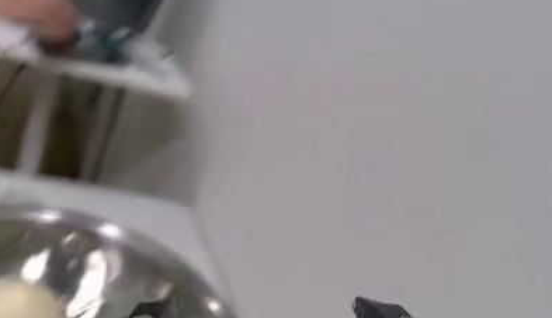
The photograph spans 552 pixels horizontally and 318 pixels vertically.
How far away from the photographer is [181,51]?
1164 millimetres

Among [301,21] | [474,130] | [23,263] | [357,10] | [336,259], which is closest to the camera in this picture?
[23,263]

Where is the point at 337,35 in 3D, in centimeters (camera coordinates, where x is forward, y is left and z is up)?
(64.9, -8.3, 16.6)

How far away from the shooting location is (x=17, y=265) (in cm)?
39.3

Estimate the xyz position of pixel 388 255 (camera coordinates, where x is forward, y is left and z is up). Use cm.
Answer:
(49.1, -11.9, -10.3)

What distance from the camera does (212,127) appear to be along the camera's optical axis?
929mm

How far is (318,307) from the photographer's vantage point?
22.25 inches

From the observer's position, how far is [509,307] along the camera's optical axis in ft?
1.227

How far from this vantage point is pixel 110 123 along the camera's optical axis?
149.2cm

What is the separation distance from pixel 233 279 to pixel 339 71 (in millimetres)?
369

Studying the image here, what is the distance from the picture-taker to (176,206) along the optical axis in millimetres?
880

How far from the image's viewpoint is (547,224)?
0.365m

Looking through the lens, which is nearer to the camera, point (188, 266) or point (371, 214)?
point (188, 266)

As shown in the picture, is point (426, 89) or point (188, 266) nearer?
point (188, 266)

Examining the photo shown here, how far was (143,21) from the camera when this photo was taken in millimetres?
974

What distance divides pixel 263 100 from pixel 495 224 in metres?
0.462

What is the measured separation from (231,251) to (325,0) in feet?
1.377

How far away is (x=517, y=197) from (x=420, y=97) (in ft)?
0.507

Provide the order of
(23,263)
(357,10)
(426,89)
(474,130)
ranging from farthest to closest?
1. (357,10)
2. (426,89)
3. (474,130)
4. (23,263)

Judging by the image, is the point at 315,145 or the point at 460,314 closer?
the point at 460,314

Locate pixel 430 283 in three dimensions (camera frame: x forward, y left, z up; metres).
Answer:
(0.440, -0.147, -0.119)

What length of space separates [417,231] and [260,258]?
29.5 centimetres

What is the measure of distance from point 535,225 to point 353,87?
11.29 inches
